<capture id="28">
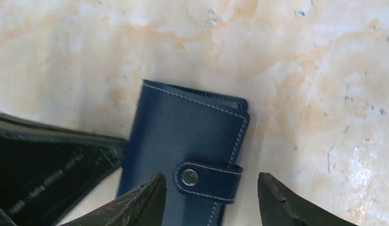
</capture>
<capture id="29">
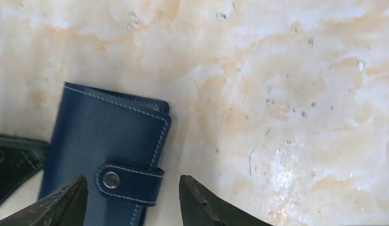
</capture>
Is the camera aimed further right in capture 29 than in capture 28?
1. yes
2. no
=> 1
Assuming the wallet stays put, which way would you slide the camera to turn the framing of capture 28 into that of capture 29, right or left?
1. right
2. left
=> 1
